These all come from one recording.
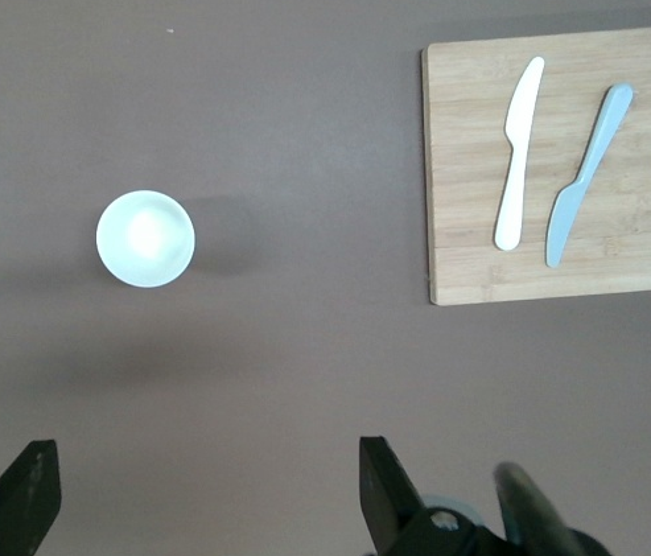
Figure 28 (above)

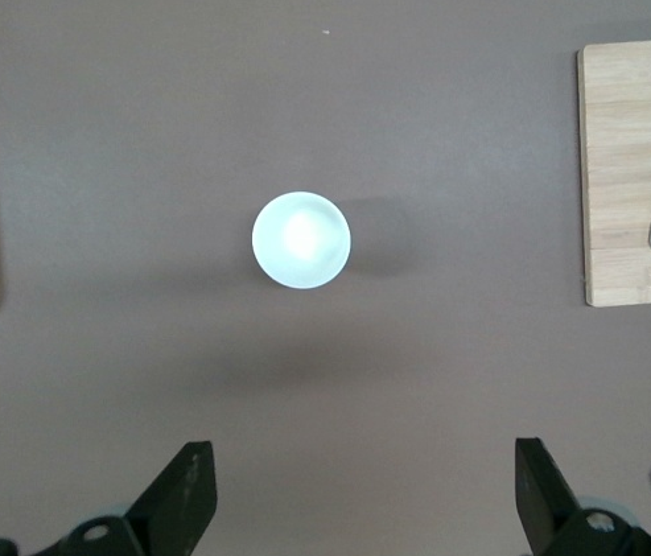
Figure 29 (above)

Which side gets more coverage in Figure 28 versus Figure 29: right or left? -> Right.
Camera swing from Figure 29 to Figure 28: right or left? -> Right.
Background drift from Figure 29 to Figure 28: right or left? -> Left.
